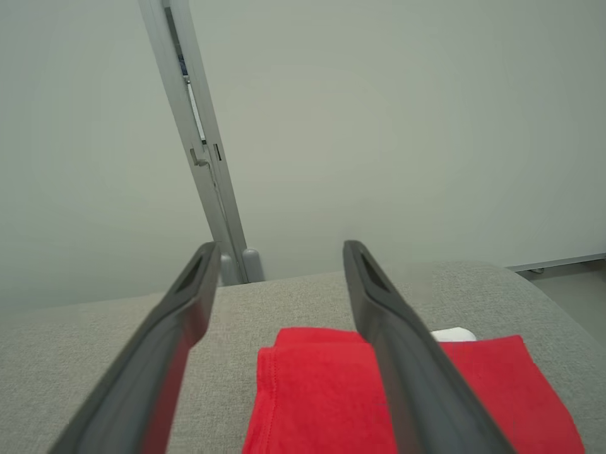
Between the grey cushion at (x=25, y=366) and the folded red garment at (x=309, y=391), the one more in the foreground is the folded red garment.
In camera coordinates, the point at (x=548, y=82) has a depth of 54.3 centimetres.
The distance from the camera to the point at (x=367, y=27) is 49.2 centimetres.
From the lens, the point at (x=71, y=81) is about 45.4 centimetres away.
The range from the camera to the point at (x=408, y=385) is 6.6 centimetres.
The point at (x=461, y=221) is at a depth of 69.4 centimetres.
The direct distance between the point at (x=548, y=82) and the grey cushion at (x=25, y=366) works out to 85.8 centimetres.
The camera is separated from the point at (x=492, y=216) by 69.4 centimetres.
